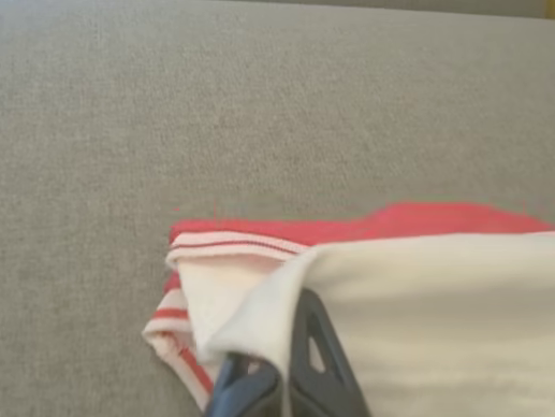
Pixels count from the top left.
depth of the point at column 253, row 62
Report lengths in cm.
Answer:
29.5 cm.
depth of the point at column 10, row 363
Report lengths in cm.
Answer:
15.8 cm.
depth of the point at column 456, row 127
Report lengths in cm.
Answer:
27.5 cm.
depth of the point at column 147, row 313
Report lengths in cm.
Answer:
17.6 cm.
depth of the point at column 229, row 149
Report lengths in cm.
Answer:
23.8 cm.
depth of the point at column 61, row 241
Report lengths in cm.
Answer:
19.2 cm.
